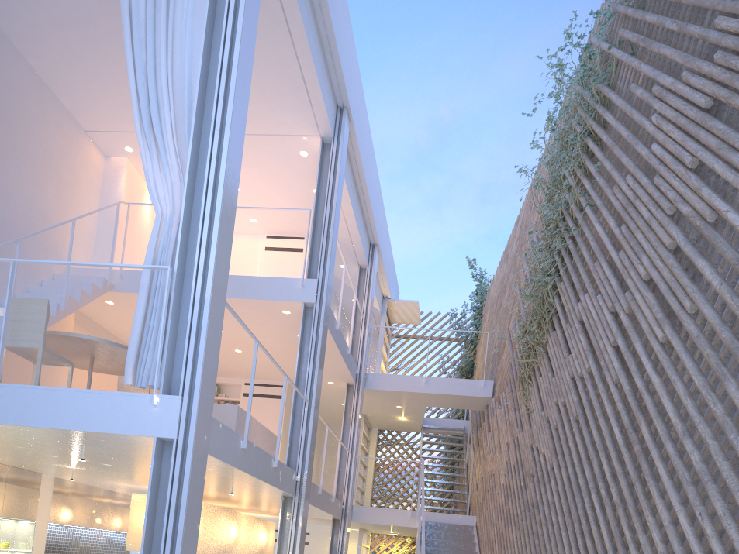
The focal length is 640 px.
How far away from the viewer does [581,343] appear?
330 centimetres

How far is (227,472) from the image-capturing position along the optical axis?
10.5 feet

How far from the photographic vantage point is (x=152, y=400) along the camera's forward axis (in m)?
2.44

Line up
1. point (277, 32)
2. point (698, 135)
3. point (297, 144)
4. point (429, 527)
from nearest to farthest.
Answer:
point (698, 135)
point (277, 32)
point (297, 144)
point (429, 527)

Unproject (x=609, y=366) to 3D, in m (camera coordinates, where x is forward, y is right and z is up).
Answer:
(2.76, 1.02, -0.36)

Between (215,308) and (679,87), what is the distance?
1.85 meters

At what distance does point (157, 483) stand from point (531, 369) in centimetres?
279

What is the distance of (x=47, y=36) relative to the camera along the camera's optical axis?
15.1 ft

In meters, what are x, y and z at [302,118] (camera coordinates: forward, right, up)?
(4.97, -0.44, 0.97)

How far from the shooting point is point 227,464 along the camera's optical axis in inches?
115

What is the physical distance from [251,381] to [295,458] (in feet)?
4.01

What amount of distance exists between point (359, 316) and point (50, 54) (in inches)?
122

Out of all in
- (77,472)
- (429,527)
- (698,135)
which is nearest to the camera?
(698,135)

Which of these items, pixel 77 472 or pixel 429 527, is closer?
pixel 77 472

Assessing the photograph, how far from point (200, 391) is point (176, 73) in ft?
4.69

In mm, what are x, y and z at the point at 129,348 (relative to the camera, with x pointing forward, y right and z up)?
(2675, -970, -276)

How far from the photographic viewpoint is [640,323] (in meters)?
2.52

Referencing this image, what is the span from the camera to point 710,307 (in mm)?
1981

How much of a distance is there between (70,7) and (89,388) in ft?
7.37

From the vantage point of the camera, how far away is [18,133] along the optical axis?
4.63 m

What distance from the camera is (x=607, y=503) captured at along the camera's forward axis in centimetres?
242

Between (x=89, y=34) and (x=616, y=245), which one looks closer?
(x=616, y=245)

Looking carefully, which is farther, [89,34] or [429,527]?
[429,527]
